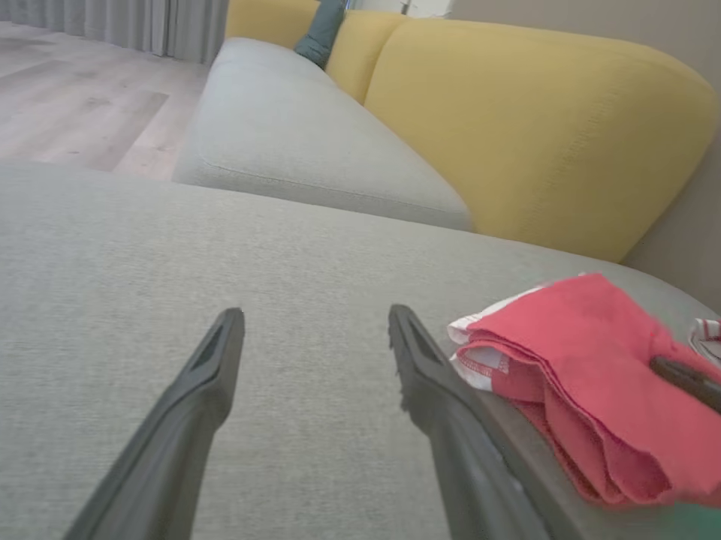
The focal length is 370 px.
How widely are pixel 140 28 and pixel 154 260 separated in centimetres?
372.6

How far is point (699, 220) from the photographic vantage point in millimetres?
739

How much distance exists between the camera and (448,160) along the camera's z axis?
939mm

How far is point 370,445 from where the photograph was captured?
0.637 feet

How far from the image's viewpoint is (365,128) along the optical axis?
3.143ft

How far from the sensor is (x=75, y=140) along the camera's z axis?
1.199 meters

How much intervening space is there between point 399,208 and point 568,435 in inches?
20.11

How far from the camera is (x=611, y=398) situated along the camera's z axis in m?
0.216

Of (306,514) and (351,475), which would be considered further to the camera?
(351,475)

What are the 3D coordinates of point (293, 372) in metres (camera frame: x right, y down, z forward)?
(-0.040, 0.061, 0.213)

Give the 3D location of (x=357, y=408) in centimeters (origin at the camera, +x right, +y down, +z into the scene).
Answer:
(-0.2, 8.0, 20.9)

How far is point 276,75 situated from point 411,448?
1.361 metres

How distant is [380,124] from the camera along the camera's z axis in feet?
3.553

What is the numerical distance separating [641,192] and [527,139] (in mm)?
223

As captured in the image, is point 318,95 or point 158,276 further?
point 318,95

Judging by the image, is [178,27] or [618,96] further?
[178,27]

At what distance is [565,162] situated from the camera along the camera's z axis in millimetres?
665
